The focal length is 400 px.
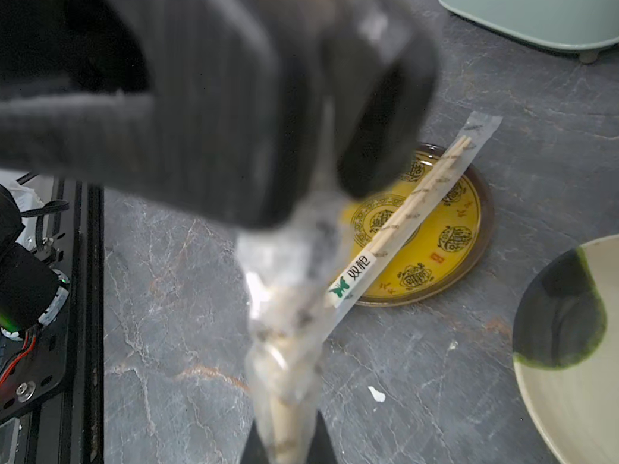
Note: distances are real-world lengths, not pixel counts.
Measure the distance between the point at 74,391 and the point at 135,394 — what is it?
60 millimetres

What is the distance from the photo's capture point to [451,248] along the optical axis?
0.290 m

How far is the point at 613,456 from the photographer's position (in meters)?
0.199

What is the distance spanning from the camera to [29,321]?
0.356 m

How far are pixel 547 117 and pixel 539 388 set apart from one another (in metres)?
0.220

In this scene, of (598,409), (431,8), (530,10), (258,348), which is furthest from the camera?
(431,8)

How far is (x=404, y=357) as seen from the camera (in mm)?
261

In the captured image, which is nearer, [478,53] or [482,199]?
[482,199]

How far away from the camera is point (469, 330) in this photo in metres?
0.258

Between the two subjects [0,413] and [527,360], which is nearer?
[527,360]

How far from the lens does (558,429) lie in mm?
205

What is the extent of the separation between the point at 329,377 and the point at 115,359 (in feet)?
0.610

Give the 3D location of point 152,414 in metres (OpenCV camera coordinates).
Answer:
(-0.115, 0.123, 0.291)

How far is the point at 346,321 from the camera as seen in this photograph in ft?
0.943

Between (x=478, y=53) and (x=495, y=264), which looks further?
(x=478, y=53)

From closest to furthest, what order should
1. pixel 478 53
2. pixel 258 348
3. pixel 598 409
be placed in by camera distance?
pixel 258 348 < pixel 598 409 < pixel 478 53

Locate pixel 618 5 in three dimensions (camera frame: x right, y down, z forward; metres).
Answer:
(0.239, -0.165, 0.315)

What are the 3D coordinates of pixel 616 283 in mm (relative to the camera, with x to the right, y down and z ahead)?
(172, 26, 239)

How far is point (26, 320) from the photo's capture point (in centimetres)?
35.4

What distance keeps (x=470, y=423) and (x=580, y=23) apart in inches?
12.07

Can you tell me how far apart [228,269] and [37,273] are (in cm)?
18.0

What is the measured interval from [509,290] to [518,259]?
0.92 inches

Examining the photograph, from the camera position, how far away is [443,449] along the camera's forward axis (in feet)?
0.740
